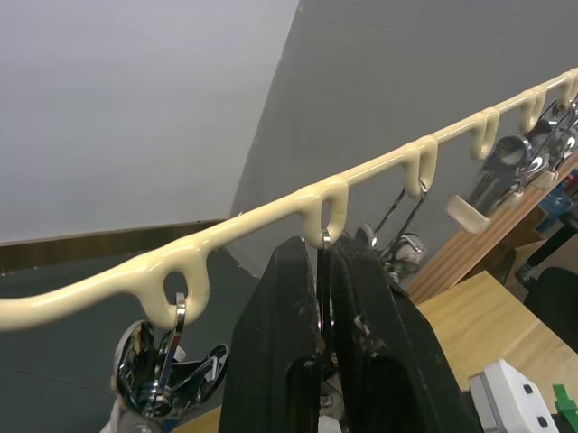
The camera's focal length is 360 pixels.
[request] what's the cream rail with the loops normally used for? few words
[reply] hanging things up
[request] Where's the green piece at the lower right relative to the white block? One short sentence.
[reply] The green piece is next to the white block, on its right.
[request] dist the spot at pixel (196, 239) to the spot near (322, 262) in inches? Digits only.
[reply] 1.1
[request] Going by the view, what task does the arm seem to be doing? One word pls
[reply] hanging
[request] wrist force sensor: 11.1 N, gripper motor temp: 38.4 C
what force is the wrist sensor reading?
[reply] 11.1 N
